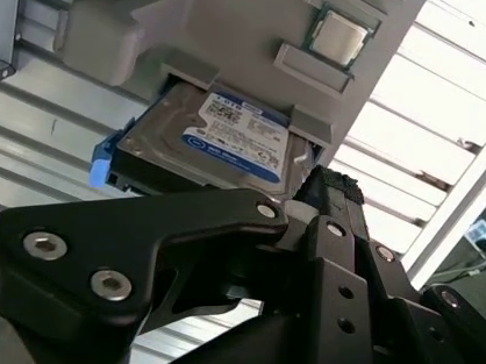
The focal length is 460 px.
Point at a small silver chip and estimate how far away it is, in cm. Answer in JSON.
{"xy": [340, 38], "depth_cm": 31.6}
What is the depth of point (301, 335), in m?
0.082
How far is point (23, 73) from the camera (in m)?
0.355
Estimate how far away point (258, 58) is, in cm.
33.4
